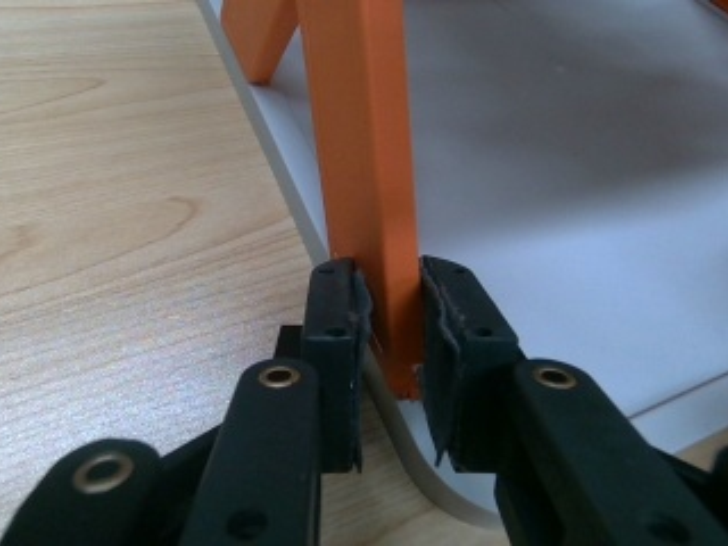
### Pixel [558, 269] nearer to the lens than the orange leg located at [371, 171]?
no

### is the camera less than 1.5 inches away from pixel [374, 98]
no

### Estimate depth: pixel [654, 176]. [inches] A rough figure will do. Don't use digits.
seven inches

### Tell me how far into the scene pixel [467, 513] sits, measured from the camera. [inches] A rough figure will do. Don't use digits.
three inches

### Which is closer to the camera if you compare pixel [176, 485] and pixel [556, 149]?
pixel [176, 485]

### Estimate depth: pixel [699, 333]. [inches] A rough figure will do. Don't use digits.
five inches

